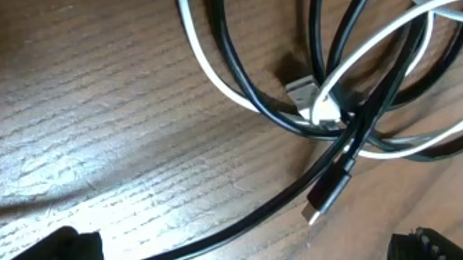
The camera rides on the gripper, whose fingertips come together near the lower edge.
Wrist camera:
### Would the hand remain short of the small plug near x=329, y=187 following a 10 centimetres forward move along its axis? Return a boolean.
False

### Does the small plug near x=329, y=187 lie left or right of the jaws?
Looks like right.

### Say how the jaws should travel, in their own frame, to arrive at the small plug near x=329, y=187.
You'd move 3.4 centimetres right, 4.2 centimetres down and 7.8 centimetres forward.

